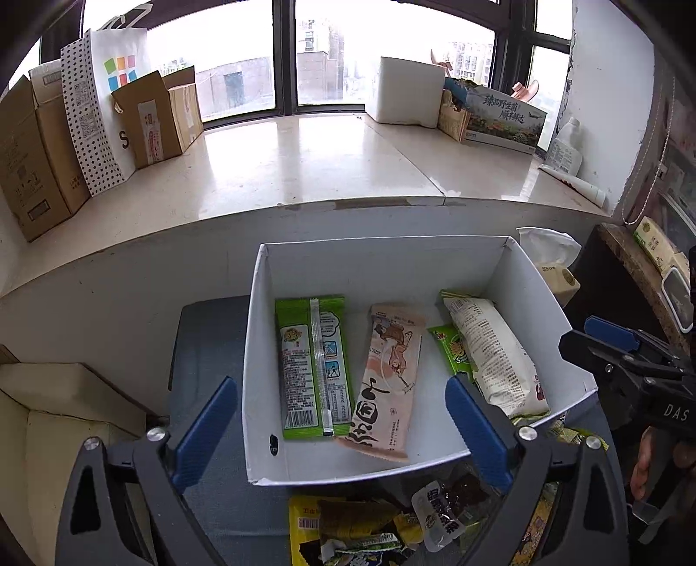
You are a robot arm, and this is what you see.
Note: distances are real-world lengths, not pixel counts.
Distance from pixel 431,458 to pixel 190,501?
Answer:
255 millimetres
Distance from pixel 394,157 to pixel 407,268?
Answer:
217 millimetres
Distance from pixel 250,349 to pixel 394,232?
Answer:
233 millimetres
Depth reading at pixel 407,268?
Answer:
289 millimetres
